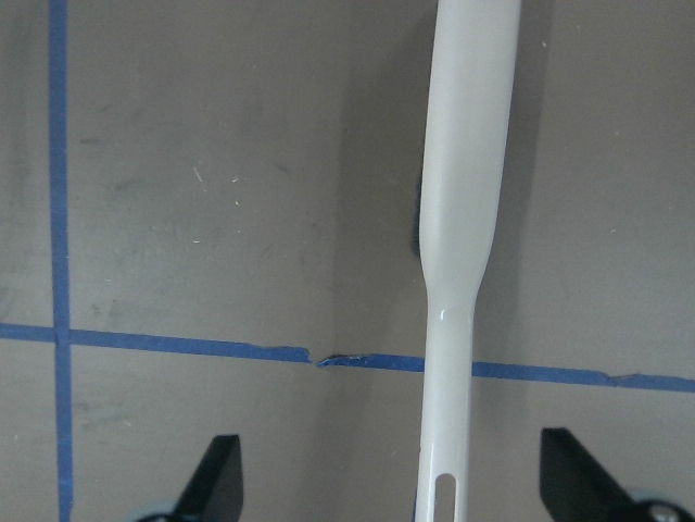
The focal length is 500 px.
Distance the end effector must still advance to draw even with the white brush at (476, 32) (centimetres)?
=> 8.6
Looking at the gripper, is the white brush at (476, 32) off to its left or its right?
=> right
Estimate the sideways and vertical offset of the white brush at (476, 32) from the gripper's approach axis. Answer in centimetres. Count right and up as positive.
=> 4.5, 15.5
